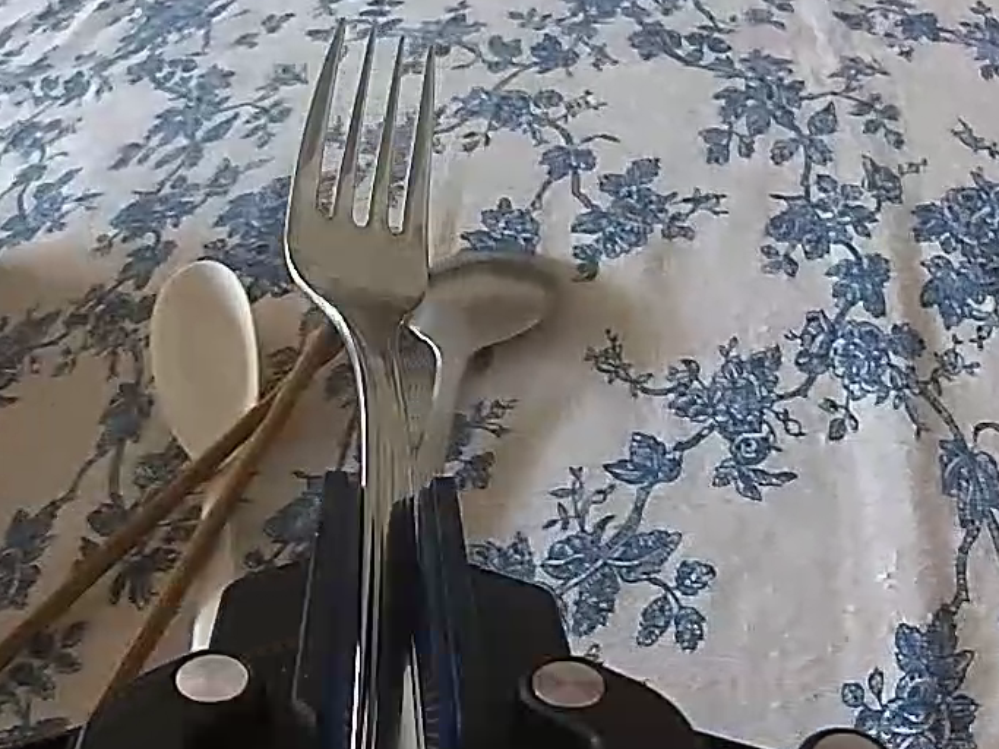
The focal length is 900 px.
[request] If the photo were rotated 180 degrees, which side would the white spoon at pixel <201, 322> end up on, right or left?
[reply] right
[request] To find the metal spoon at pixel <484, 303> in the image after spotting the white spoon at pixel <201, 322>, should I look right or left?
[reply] right
